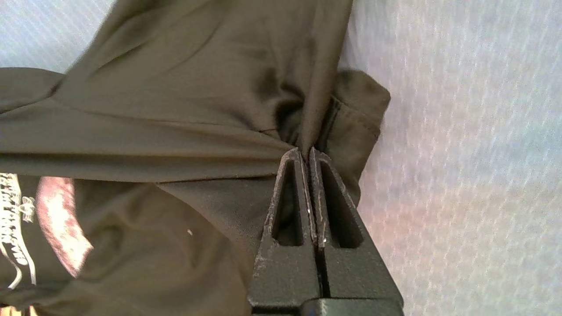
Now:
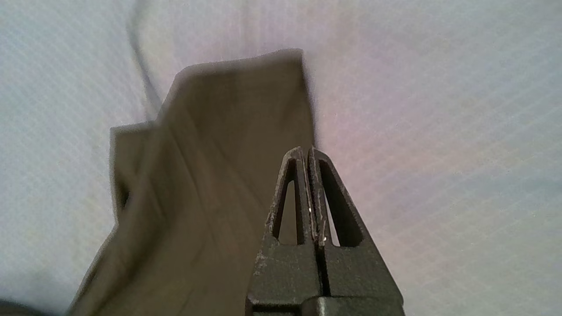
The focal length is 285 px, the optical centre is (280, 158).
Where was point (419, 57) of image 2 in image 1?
out of view
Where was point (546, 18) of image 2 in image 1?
out of view
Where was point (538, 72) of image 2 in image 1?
out of view
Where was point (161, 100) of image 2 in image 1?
out of view
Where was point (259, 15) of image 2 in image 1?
out of view
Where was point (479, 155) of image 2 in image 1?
out of view
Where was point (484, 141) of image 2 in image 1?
out of view
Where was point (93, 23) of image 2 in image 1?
out of view
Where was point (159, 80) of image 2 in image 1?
out of view
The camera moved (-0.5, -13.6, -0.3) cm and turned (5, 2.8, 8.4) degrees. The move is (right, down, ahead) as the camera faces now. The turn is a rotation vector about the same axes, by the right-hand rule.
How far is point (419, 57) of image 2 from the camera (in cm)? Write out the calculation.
Same point in image 1: out of view, so can't triangulate
Estimated depth ~ 16.5 cm
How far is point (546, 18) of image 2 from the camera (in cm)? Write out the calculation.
Same point in image 1: out of view, so can't triangulate
Estimated depth ~ 14.9 cm
